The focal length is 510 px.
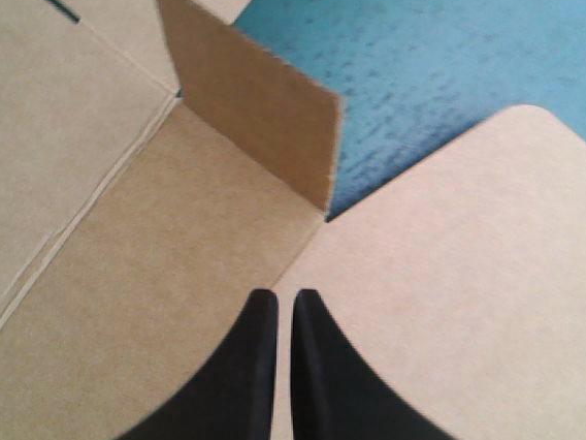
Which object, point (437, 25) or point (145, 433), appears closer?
point (145, 433)

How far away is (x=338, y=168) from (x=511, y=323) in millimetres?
113

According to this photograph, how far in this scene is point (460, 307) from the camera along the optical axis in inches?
10.11

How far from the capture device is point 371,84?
0.820 ft

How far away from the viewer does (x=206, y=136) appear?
253mm

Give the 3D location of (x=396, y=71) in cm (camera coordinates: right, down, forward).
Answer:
(5.1, -7.3, 25.0)

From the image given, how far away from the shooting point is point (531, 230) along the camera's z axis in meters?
0.255

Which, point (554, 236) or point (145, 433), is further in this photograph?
point (554, 236)

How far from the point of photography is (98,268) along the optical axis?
25.6 centimetres

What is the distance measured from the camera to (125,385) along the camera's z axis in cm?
25.9

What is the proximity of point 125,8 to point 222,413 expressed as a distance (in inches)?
9.18

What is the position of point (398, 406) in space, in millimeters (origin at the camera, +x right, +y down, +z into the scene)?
(15, 27, 76)

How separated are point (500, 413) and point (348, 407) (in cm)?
21.8

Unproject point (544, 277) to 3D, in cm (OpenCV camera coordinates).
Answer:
(12.2, 2.8, 25.6)

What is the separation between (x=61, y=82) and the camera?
0.251 metres

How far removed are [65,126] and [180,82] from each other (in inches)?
2.67

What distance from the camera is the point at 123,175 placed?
254 mm

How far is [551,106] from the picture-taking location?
252 mm

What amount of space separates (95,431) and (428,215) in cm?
19.7

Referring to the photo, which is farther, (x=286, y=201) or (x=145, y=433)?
(x=286, y=201)
